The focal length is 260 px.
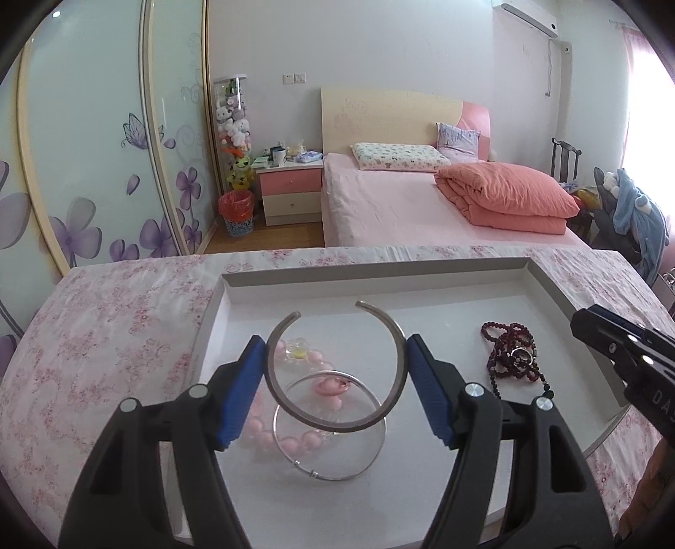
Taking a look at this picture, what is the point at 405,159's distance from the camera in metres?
1.52

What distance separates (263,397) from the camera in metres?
0.15

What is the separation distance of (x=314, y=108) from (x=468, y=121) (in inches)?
50.72

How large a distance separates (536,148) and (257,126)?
278.0cm

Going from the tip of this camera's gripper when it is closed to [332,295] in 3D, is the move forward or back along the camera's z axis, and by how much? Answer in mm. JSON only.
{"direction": "forward", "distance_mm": 97}

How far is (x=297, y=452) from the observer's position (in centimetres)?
12.4

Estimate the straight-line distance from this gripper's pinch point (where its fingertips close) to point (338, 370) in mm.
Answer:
55

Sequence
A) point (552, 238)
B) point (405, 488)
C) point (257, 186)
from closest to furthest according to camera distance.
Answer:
1. point (405, 488)
2. point (552, 238)
3. point (257, 186)

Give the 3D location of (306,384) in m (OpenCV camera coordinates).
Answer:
(-0.021, 0.074, 0.165)

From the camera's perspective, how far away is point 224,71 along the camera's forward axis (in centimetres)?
138.9

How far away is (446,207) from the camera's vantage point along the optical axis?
3.784 feet

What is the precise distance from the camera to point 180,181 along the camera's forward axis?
4.218ft

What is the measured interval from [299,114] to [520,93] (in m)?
2.16

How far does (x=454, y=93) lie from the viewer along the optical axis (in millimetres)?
1631

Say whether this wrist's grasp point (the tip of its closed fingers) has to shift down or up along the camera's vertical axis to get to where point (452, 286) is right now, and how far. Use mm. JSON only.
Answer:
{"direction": "up", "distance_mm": 24}

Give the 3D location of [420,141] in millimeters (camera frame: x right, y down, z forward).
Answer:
(685, -1087, 1828)

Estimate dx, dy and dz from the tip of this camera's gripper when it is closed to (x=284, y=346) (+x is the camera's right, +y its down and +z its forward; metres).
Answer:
(-0.038, 0.017, 0.053)

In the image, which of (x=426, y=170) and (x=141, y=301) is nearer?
(x=141, y=301)

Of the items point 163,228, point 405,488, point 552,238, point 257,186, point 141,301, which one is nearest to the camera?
point 405,488

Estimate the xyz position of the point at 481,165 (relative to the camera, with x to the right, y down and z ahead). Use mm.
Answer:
(741, -564, 1092)

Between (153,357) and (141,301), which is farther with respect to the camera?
(141,301)

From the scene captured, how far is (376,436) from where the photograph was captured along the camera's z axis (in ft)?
0.45

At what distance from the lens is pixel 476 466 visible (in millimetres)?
43

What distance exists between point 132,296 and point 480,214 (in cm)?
119.7

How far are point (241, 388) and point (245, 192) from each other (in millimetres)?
1926

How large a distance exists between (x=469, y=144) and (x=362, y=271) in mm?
2129

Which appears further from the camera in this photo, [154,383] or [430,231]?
[430,231]
